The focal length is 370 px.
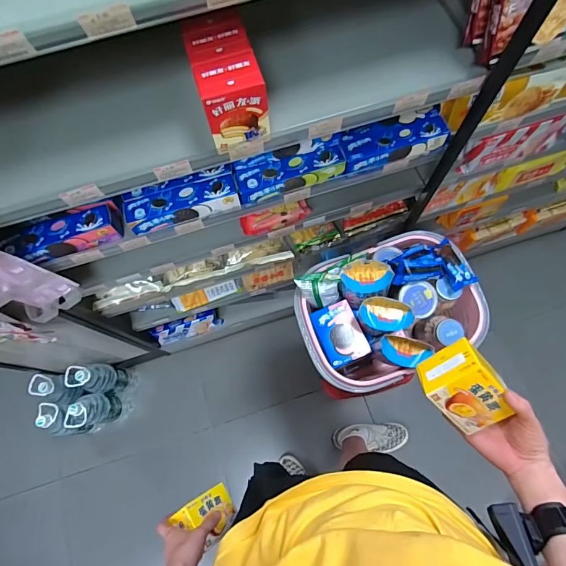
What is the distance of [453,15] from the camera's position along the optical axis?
634 mm

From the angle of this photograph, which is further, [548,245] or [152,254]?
[548,245]

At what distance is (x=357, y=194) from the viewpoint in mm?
878

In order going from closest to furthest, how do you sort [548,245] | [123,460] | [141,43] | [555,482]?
[555,482], [141,43], [123,460], [548,245]

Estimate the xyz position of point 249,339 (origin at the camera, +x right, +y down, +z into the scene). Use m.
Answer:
(-0.135, 0.230, 1.514)

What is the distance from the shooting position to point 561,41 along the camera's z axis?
1.873 feet

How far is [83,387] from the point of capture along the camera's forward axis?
1293mm

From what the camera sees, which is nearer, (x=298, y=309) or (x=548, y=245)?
(x=298, y=309)

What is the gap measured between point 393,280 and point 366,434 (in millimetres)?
741

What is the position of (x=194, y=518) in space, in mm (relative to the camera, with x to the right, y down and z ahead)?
(-164, 440, 693)

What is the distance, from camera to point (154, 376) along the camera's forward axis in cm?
153.8

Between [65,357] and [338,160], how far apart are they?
1100 millimetres

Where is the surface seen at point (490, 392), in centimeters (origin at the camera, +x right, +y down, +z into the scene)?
(28.8, 15.1, 51.6)

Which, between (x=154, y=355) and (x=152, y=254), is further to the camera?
(x=154, y=355)

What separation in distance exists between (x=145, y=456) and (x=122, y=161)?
1206mm

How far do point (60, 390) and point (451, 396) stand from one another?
124.7 cm

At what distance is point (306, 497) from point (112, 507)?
129.1 centimetres

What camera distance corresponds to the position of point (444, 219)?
1.282 meters

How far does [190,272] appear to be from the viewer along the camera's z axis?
40.07 inches

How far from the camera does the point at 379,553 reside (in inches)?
12.18

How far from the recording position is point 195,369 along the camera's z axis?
1.536 m

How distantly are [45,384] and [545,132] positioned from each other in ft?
5.207

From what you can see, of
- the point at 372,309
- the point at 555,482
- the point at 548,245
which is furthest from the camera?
the point at 548,245
